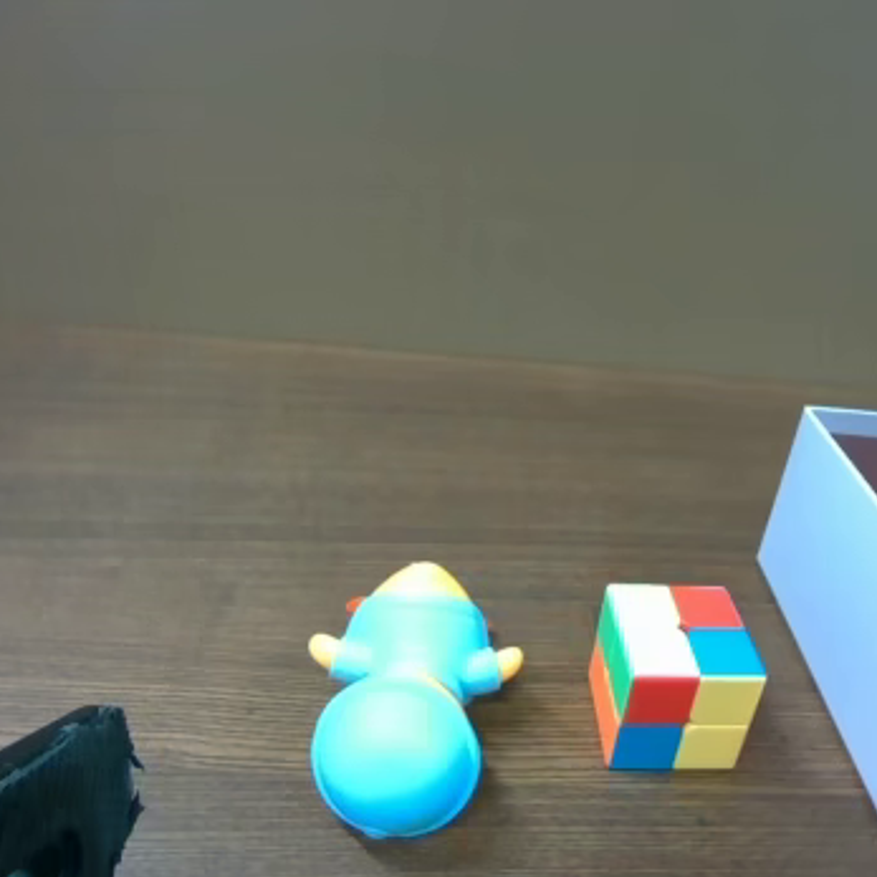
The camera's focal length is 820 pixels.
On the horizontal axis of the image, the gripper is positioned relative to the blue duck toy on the right.
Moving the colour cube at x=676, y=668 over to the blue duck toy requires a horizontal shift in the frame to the left.
